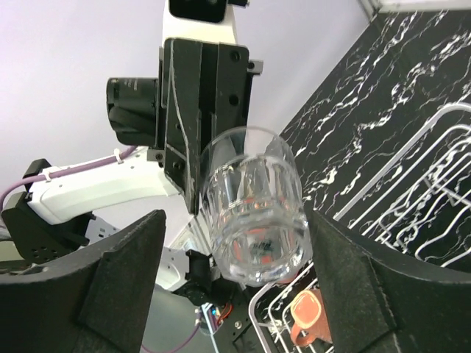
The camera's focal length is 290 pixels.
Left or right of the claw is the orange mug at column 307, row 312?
right
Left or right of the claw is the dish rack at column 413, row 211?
right
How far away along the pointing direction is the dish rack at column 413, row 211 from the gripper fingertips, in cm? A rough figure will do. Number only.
17
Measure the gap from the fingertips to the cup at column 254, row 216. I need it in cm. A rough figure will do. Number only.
2
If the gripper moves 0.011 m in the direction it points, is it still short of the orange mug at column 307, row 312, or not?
yes
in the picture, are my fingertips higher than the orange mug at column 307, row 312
yes
